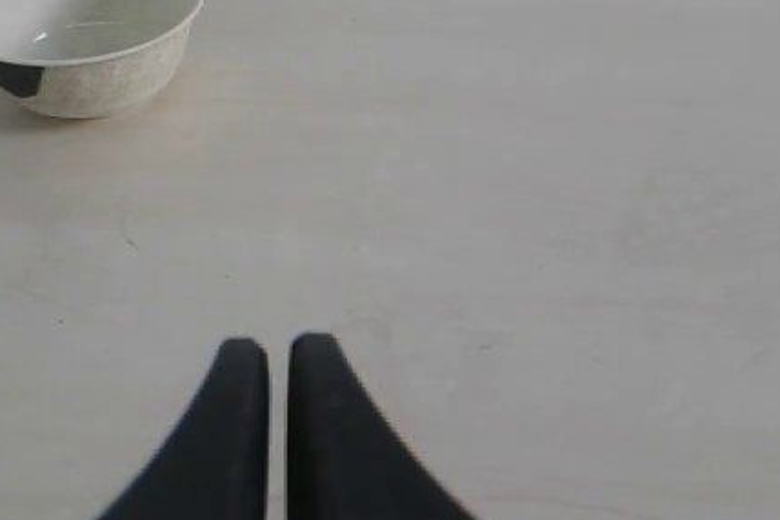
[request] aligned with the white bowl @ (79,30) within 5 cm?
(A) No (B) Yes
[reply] (A)
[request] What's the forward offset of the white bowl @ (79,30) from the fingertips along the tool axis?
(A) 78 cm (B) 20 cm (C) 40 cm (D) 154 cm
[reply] (C)
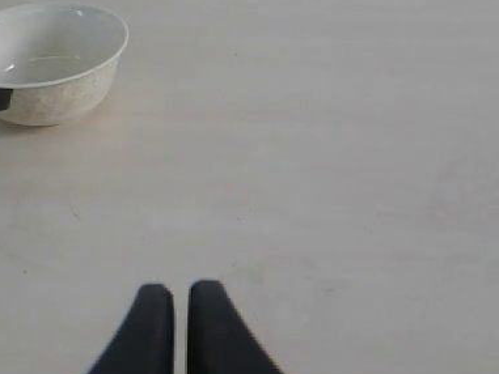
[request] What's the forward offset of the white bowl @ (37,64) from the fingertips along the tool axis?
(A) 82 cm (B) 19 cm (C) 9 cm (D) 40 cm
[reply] (D)
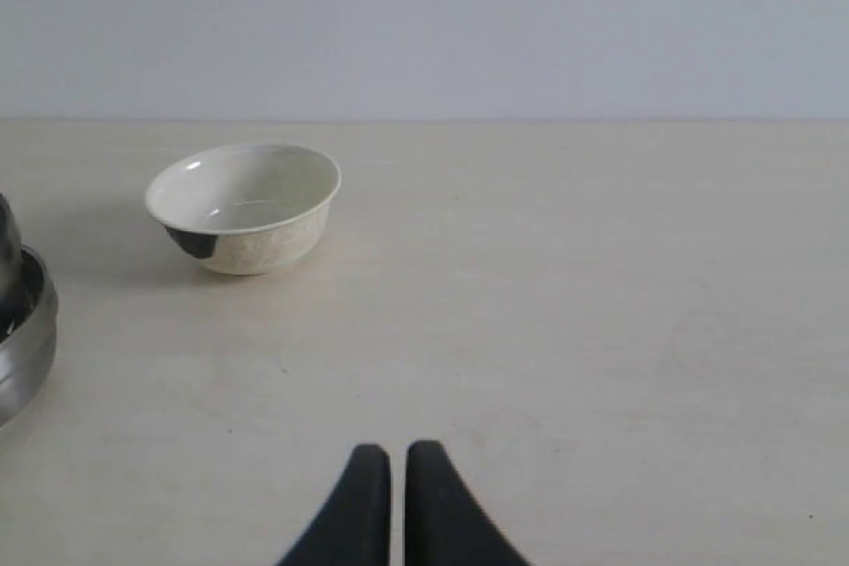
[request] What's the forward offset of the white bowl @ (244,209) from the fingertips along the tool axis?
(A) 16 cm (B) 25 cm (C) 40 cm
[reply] (C)
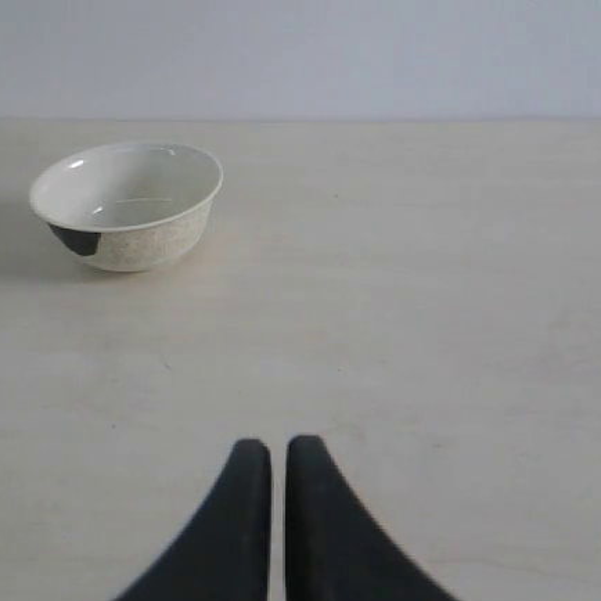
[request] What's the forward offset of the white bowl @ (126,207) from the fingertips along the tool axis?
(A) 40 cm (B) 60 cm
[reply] (A)
